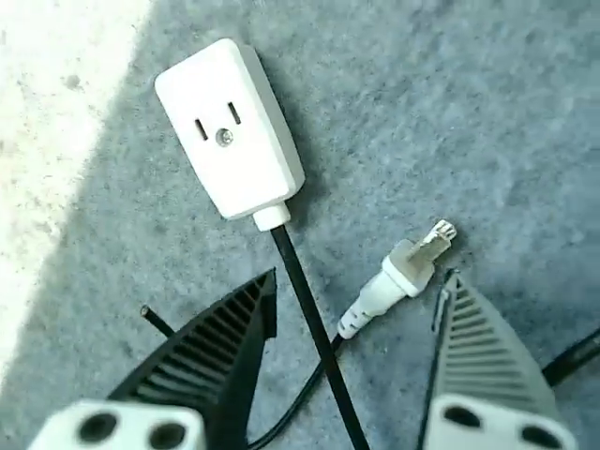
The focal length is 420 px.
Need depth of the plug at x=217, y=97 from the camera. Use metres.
Its depth is about 0.125m.
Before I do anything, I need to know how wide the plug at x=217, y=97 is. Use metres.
I'd put it at 0.033m.
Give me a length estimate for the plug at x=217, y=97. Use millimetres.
My estimate is 57mm.
